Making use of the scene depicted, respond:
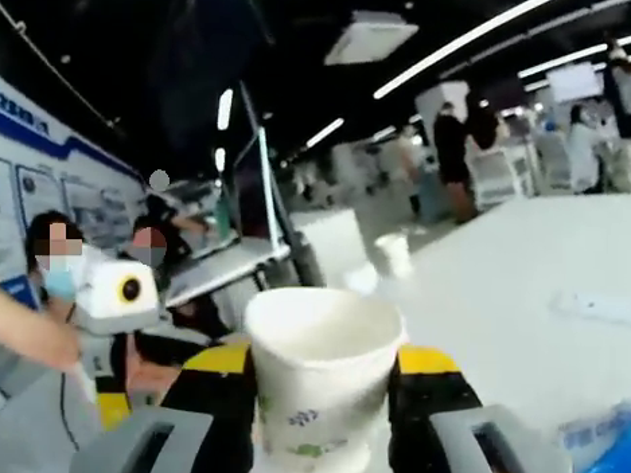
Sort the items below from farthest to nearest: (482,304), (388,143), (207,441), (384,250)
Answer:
1. (388,143)
2. (384,250)
3. (482,304)
4. (207,441)

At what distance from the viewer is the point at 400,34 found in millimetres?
2550

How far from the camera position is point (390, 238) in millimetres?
655

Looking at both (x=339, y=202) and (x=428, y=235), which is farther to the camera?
(x=339, y=202)

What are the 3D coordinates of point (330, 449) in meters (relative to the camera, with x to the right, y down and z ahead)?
(0.005, 0.081, 0.086)

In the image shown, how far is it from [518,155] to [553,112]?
2.578ft

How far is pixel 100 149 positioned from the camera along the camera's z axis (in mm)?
2930

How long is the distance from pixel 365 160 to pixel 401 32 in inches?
93.40

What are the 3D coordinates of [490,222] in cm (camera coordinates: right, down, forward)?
(53.0, -3.7, 74.9)

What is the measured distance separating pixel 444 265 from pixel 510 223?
28.2 centimetres

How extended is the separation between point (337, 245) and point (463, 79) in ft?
11.728

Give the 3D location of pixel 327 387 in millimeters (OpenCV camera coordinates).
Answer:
(4, 46, 78)

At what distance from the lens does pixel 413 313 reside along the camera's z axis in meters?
0.451

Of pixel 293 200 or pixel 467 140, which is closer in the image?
pixel 467 140

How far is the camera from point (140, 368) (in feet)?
0.731

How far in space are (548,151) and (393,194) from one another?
8.996ft

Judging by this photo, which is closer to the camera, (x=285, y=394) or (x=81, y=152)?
(x=285, y=394)

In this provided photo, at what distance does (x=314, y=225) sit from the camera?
2026 mm

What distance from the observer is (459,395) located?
0.226 ft

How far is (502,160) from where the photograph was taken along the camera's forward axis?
82.26 inches

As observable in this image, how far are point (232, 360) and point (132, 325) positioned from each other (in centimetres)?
18.8

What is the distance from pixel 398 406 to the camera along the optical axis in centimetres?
7.1

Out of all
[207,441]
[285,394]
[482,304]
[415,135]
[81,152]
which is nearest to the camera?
[207,441]
